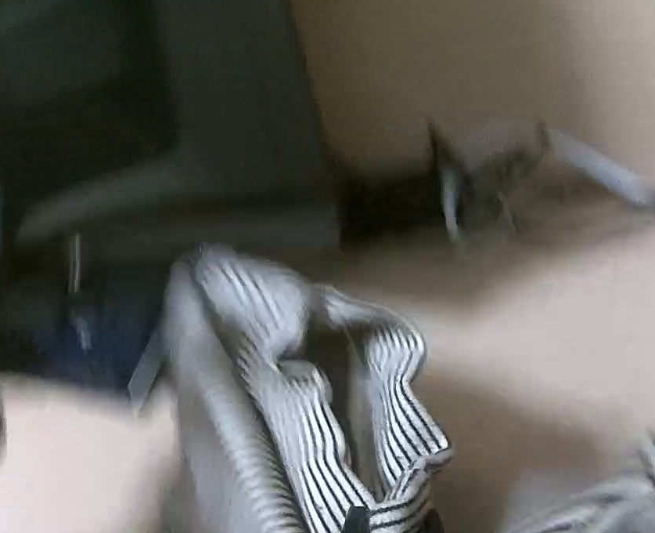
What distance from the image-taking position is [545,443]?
25.8 cm

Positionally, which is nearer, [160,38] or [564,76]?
[160,38]

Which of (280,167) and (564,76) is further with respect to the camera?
(564,76)

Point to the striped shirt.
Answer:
(297, 403)

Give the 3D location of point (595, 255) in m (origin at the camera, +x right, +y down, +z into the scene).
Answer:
(0.182, -0.013, 0.372)

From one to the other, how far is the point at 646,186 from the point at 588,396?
0.191m

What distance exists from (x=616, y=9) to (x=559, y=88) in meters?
0.078

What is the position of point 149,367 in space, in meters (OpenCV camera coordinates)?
(-0.132, 0.069, 0.414)

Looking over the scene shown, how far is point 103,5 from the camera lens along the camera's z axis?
0.322 meters

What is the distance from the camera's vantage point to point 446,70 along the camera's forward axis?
0.442 metres

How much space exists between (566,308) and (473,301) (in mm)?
63

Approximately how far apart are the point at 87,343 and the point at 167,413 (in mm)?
109

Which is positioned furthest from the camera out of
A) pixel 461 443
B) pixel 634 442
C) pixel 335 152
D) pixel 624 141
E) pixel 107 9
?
pixel 335 152

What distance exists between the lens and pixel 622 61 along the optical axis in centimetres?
36.0

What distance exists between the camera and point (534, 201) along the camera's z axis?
1.456 ft

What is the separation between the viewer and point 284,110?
29.2 centimetres

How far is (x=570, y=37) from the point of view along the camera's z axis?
37.3 cm

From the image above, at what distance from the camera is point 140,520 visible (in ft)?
0.991
